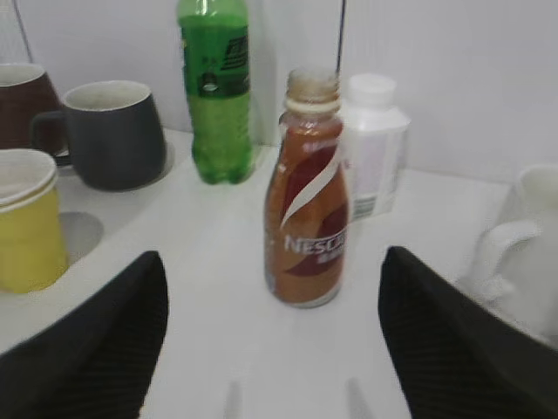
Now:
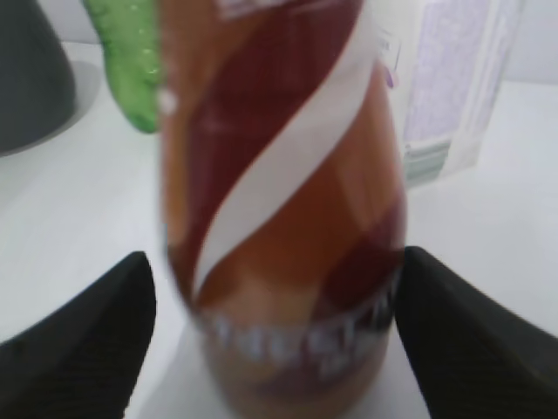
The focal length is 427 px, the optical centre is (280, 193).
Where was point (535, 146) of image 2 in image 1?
[463, 190]
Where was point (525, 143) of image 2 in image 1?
[457, 189]
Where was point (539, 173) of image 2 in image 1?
[462, 205]
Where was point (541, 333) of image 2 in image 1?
on the gripper
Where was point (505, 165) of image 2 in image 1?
[444, 199]
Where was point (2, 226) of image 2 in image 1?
[155, 207]
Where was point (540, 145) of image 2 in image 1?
[466, 190]
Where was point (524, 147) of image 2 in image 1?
[456, 191]
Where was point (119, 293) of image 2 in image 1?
on the gripper
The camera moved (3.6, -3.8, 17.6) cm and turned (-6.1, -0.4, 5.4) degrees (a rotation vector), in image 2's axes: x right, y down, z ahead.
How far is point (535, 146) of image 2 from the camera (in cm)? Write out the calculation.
In image 1: (463, 190)
Lens distortion: small
Without the rotation = (463, 190) rotated by (6.1, 0.4, -5.4) degrees = (465, 127)
Parallax in x = 465 - 535 = -70 px
Pixels from centre = 465 - 280 = 185 px
Depth = (focal length · move right - pixels from centre · move ahead) / parallax = (427 · 3.6 - 185 · 17.6) / (-70) = (1537.2 - 3256) / (-70) = -1718.8 / (-70) = 24.6 cm
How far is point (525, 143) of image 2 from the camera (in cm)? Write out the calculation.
In image 1: (457, 189)
Lens distortion: small
Without the rotation = (457, 189) rotated by (6.1, 0.4, -5.4) degrees = (459, 126)
Parallax in x = 459 - 525 = -66 px
Pixels from centre = 459 - 280 = 179 px
Depth = (focal length · move right - pixels from centre · move ahead) / parallax = (427 · 3.6 - 179 · 17.6) / (-66) = (1537.2 - 3150.4) / (-66) = -1613.2 / (-66) = 24.4 cm
